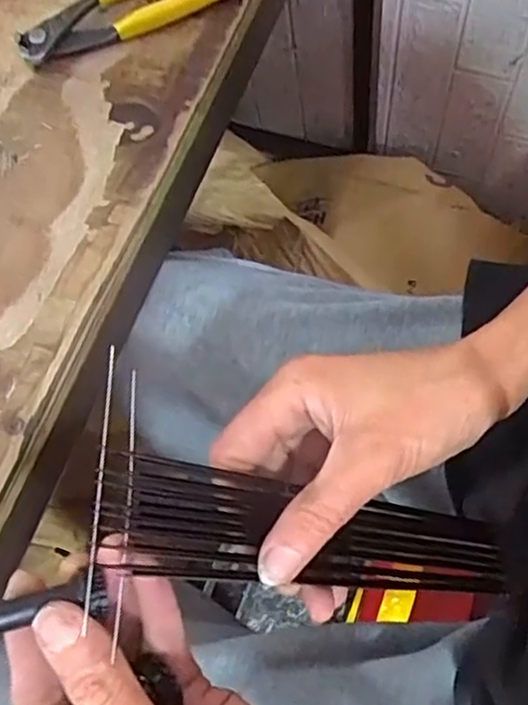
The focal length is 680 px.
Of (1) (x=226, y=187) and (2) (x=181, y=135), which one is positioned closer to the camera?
(2) (x=181, y=135)

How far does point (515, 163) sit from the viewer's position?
0.926m

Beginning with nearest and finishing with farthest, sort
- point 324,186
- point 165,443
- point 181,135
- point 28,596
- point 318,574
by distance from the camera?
point 28,596
point 318,574
point 181,135
point 165,443
point 324,186

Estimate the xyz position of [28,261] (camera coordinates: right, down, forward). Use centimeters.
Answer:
(-12.8, -4.9, 37.9)

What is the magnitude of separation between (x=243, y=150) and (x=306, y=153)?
0.096 meters

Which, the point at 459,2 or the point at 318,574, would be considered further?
the point at 459,2

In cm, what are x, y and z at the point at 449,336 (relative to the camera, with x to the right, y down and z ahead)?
(11.8, -1.0, 42.8)

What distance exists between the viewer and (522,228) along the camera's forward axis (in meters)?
1.012

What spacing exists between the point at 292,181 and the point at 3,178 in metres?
0.612

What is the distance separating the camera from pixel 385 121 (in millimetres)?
946

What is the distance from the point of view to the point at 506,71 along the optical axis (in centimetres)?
80.8

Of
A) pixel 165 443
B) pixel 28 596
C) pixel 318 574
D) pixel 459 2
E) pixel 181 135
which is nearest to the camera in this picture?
pixel 28 596

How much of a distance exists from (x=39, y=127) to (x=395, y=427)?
288 mm

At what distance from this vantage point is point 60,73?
42.3cm

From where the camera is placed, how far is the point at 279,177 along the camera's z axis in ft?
3.192

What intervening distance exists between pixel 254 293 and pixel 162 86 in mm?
135

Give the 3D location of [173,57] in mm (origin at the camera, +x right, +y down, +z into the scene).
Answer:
(-55, -179, 417)

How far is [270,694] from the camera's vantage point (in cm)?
35.7

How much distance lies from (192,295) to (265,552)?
19.2 centimetres

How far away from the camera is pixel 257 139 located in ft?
3.429

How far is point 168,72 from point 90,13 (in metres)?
0.068

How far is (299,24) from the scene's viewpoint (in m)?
0.849

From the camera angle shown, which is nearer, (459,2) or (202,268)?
(202,268)
